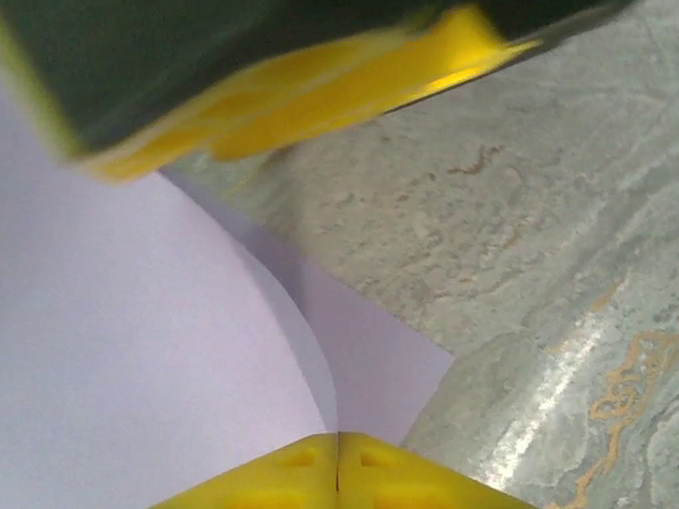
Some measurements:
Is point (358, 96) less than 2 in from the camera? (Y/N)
N
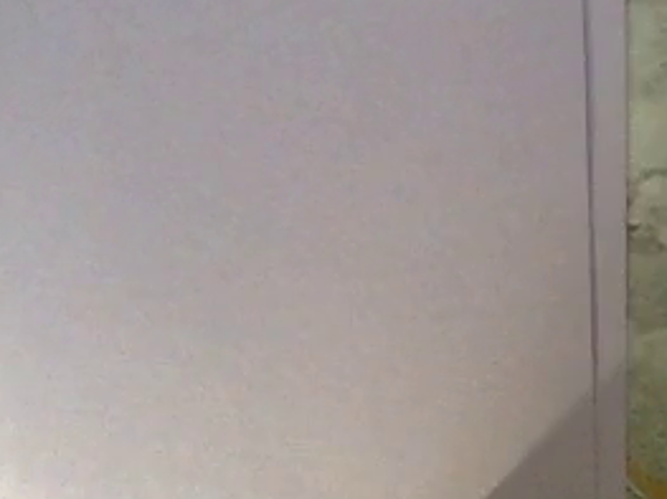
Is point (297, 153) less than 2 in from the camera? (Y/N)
N
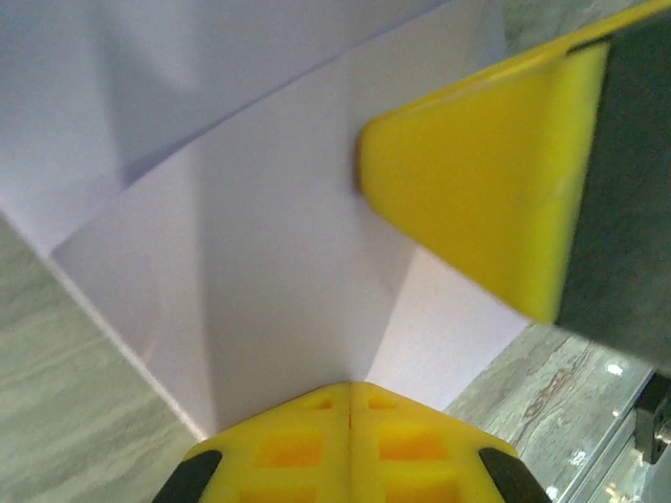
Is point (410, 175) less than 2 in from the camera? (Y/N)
N
